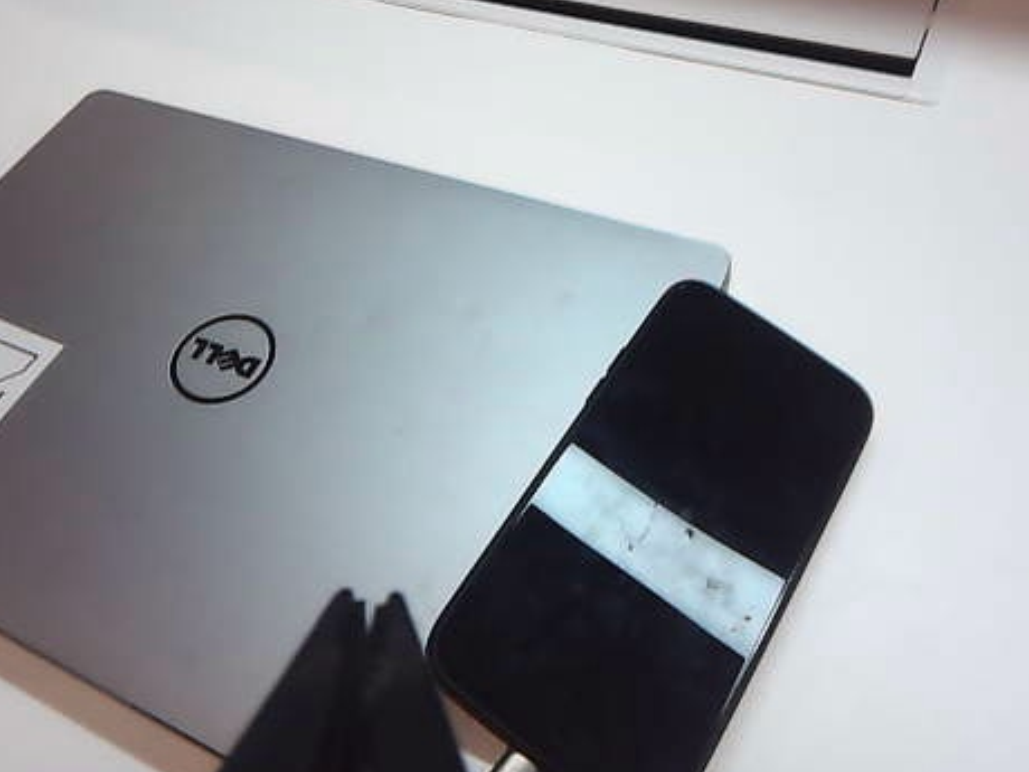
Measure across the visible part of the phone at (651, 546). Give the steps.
Real size: about 7.9 cm
Edges: (542, 473), (772, 627)
Size in pixels = sqrt((772 - 542)^2 + (627 - 473)^2) = 277 px
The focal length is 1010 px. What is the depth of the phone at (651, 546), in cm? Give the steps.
Depth = focal length * real size / size in pixels = 1010 * 7.9 / 277 = 28.8 cm
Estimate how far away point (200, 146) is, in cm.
46.5
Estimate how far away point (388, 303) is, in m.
0.388
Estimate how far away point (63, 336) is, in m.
0.399
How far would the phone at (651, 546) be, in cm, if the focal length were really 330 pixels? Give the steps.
Depth = focal length * real size / size in pixels = 330 * 7.9 / 277 = 9.4 cm
